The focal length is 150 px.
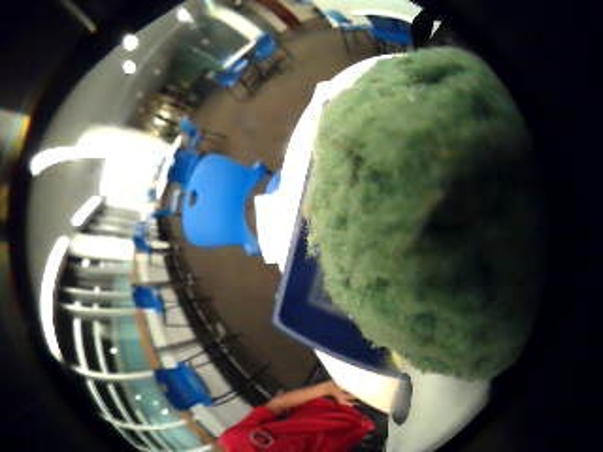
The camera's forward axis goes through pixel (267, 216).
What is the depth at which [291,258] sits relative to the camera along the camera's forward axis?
0.738 feet

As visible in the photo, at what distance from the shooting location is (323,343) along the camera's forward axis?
16.1cm
